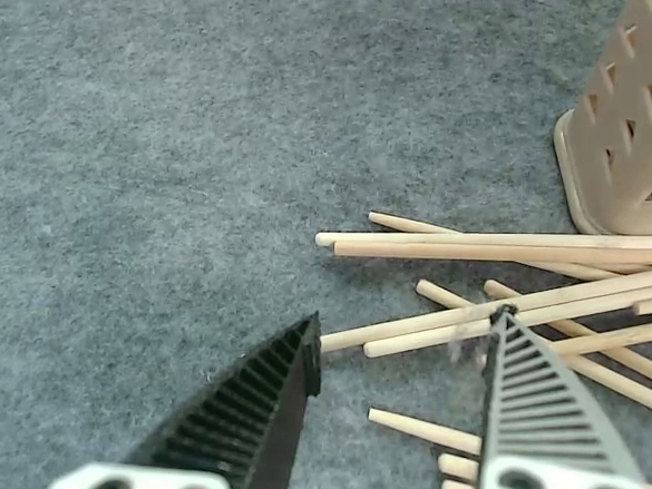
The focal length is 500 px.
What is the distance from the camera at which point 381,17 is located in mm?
264

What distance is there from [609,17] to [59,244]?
0.919 ft

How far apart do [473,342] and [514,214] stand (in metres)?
0.058

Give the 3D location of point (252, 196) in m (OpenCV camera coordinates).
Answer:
(-0.032, -0.021, 0.217)

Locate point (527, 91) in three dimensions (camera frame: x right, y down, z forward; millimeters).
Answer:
(93, -71, 233)

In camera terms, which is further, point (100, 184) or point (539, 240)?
point (100, 184)

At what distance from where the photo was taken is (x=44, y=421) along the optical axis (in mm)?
179

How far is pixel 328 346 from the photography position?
177mm

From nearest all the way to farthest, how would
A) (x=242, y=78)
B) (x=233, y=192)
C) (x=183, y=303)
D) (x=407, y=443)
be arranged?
(x=407, y=443) → (x=183, y=303) → (x=233, y=192) → (x=242, y=78)

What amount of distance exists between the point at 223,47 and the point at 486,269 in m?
0.173

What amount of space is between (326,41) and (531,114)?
10.7 centimetres

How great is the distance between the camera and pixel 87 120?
0.800ft

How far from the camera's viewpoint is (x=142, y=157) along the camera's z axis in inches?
9.09

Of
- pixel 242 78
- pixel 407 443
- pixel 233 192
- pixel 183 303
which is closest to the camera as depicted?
pixel 407 443

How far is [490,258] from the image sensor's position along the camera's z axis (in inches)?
7.26

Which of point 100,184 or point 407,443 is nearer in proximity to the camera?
point 407,443

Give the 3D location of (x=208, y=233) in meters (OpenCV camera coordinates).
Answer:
(-0.048, -0.005, 0.210)

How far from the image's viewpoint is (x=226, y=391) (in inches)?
3.89

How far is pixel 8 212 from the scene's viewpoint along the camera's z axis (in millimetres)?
222

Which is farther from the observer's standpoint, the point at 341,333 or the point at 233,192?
the point at 233,192

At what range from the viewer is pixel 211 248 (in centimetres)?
20.6

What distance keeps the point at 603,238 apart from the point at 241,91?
17.1 centimetres

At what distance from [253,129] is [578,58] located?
15.8 centimetres
